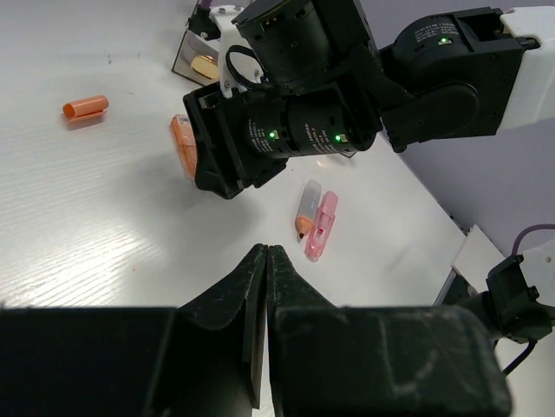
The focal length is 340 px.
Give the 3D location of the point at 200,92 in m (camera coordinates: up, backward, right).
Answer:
(0.099, -0.277, -0.065)

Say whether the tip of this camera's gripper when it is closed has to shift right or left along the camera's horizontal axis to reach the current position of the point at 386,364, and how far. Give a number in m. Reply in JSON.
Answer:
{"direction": "right", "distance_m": 0.016}

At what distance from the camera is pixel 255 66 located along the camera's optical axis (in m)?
0.290

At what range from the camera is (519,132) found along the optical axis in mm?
607

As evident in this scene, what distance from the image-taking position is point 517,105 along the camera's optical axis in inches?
7.95

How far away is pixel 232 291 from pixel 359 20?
174 mm

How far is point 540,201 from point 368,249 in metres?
0.393

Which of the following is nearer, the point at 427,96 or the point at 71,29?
the point at 427,96

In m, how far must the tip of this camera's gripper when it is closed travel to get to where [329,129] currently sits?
0.119

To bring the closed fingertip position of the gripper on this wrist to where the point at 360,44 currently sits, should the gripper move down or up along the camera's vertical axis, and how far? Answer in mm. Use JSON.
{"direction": "up", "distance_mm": 115}

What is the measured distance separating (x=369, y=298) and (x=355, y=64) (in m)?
0.310

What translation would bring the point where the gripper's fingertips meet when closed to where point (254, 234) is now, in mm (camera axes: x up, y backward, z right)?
(-7, -237, -23)

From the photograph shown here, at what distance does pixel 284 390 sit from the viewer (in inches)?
1.18

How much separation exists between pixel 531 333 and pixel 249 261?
17.15 inches

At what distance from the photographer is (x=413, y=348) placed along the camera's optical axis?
32 millimetres

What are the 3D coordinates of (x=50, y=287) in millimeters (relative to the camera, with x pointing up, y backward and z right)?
(-56, -254, -174)

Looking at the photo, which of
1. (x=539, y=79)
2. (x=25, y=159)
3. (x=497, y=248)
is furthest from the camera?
(x=497, y=248)

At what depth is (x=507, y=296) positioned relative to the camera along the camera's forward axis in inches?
16.12

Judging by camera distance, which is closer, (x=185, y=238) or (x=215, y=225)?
(x=185, y=238)

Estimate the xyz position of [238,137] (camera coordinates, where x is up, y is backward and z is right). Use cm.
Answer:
(6.4, -28.9, -3.5)

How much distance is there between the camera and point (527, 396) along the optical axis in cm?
49.7

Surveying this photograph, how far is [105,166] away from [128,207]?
0.162 feet

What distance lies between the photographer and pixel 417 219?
60.0 centimetres

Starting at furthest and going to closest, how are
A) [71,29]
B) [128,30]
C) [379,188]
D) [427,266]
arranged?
[379,188], [427,266], [128,30], [71,29]

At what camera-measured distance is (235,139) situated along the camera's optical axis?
286mm

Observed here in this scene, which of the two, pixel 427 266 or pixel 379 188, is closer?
pixel 427 266

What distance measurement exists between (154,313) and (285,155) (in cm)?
25.9
